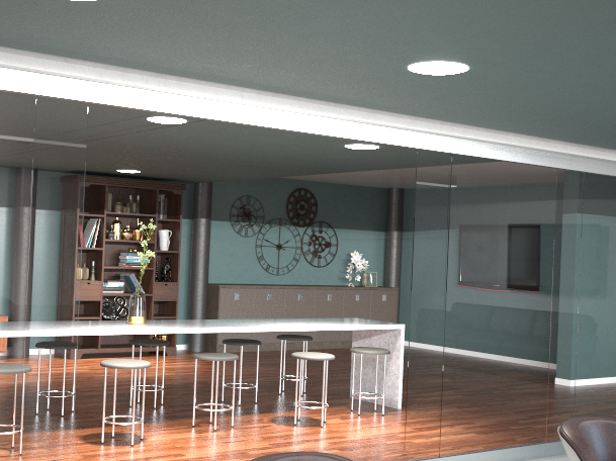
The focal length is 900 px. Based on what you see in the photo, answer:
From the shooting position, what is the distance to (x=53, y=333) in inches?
151

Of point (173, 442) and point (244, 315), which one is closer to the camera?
point (173, 442)

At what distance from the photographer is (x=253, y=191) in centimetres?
1154

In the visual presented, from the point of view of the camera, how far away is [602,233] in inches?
246

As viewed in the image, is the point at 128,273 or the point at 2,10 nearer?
the point at 2,10

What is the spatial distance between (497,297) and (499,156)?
870 mm

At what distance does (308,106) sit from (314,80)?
0.52 meters

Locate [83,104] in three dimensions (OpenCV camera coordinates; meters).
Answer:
(-0.99, -0.55, 3.92)

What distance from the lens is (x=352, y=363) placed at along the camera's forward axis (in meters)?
7.88

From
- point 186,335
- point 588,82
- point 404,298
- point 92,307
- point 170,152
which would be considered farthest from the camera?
point 404,298

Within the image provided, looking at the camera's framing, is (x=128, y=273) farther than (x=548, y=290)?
Yes

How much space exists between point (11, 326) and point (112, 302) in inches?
261

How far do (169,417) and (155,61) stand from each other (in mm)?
3526

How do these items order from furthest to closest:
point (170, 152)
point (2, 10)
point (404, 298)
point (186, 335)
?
1. point (404, 298)
2. point (186, 335)
3. point (170, 152)
4. point (2, 10)

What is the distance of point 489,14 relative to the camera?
2866 mm

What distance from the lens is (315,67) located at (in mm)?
3759

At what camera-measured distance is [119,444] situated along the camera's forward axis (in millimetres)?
5578

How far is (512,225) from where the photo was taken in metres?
5.67

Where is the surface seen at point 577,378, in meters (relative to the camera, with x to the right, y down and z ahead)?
(1.80, 0.99, 6.09)

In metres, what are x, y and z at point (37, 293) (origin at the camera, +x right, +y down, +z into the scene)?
(-1.16, 0.27, 3.79)

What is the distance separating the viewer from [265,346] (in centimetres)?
1118

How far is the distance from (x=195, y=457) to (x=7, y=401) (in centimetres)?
185

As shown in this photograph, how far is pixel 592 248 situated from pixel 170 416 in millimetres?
3229
